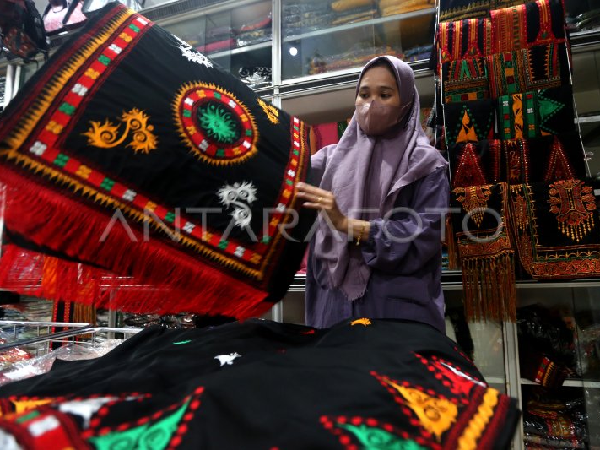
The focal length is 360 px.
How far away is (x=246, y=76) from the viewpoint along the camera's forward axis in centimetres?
222

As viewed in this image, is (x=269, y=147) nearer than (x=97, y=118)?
No

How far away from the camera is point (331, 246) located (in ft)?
3.30

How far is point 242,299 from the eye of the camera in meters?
0.68

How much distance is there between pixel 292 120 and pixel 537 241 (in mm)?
1152

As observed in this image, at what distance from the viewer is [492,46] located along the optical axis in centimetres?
151

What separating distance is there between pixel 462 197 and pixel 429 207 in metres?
0.59

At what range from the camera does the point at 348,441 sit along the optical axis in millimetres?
318

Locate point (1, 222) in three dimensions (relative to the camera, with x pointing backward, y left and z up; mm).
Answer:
(-547, 458, 4)

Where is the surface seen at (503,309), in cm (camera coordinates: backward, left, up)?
(-141, -81, -33)

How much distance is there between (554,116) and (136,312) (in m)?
1.63

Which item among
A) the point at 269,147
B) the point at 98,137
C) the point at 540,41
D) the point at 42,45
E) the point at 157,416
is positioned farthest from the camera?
the point at 42,45

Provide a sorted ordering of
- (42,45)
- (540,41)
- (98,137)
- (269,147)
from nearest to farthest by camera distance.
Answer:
(98,137)
(269,147)
(540,41)
(42,45)

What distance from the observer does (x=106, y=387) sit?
1.50 ft

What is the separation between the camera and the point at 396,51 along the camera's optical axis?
2.02m

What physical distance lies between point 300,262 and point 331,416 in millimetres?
423

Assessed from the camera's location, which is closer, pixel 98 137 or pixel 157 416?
pixel 157 416

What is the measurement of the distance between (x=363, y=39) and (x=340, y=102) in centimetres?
39

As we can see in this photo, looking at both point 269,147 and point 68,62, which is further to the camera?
point 269,147

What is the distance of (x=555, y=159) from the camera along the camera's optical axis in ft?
4.58

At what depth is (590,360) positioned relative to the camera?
5.19 ft

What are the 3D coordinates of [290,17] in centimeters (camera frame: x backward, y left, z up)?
(-215, 6, 125)

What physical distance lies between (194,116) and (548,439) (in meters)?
1.90
